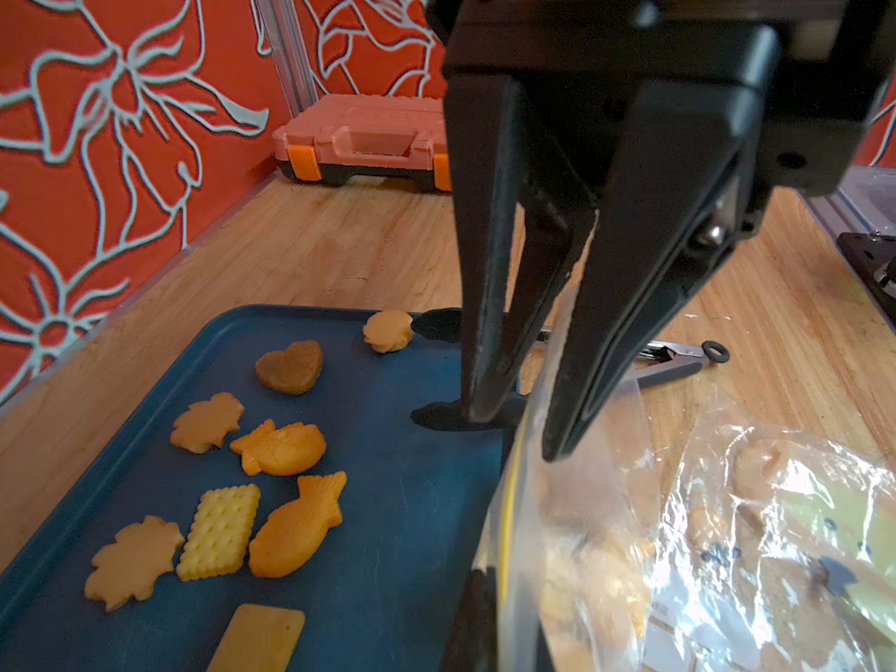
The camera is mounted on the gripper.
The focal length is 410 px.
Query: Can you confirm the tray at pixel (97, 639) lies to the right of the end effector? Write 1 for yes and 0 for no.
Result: 0
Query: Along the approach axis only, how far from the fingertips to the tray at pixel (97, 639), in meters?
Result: 0.064
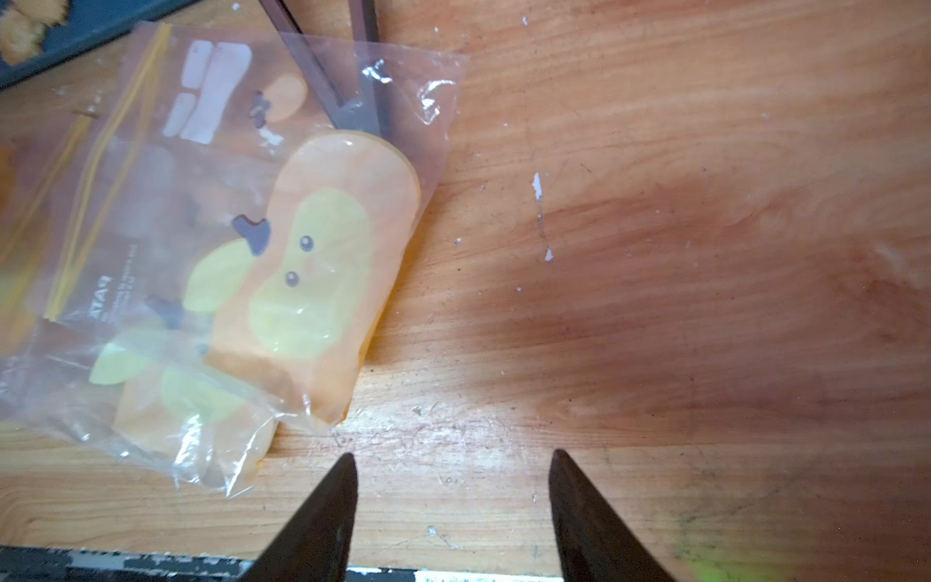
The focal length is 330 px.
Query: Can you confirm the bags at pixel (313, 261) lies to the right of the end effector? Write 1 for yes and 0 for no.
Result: 0
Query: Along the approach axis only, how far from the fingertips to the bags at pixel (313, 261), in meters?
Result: 0.085
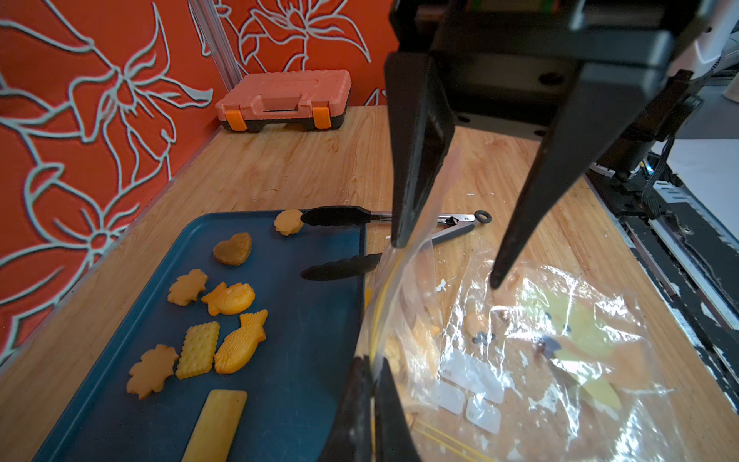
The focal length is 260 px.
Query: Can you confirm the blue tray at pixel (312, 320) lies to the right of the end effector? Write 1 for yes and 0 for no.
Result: 0
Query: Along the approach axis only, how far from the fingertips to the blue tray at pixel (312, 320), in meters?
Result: 0.146
